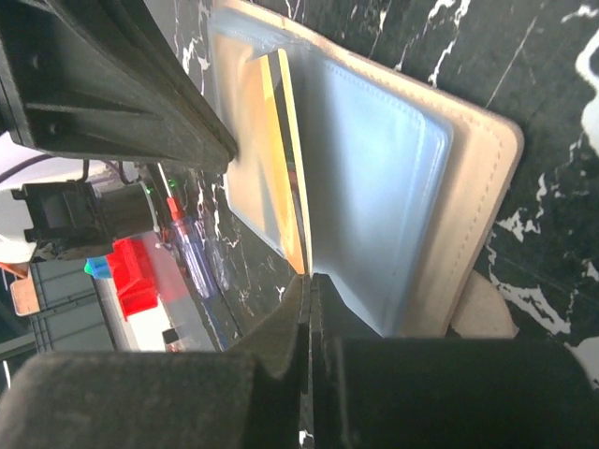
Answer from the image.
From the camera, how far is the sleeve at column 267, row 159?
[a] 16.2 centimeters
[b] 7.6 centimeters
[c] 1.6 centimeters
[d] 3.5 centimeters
a
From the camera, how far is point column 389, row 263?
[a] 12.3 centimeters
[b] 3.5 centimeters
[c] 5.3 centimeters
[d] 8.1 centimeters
a
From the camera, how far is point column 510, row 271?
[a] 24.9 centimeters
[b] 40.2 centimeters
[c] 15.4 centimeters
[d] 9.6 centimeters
d
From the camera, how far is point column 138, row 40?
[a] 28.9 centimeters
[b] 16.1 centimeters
b
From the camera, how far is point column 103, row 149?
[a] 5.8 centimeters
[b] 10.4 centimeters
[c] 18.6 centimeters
c
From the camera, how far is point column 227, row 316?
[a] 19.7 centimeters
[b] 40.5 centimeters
b
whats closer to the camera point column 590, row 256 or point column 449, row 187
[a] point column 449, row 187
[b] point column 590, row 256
b
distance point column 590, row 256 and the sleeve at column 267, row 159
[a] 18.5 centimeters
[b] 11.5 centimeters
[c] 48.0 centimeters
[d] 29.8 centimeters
b
